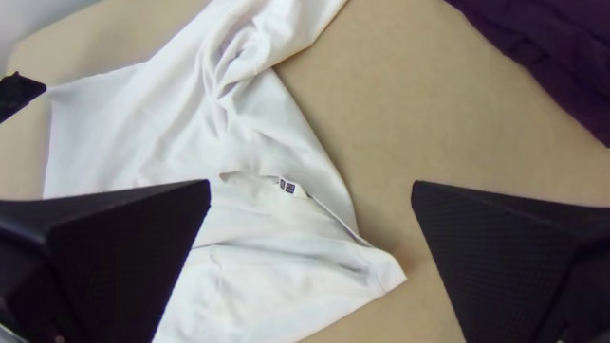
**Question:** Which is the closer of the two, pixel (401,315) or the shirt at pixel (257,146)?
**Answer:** Closer: pixel (401,315)

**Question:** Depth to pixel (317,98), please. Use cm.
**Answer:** Pixel (317,98) sits about 33.2 centimetres away.

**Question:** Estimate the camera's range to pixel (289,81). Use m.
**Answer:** Looks like 0.342 metres.

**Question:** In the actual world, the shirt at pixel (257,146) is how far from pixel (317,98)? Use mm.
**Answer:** They're about 80 millimetres apart.

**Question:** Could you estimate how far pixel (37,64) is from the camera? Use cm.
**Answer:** 49.1 centimetres.

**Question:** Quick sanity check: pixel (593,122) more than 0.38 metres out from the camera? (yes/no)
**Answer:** no

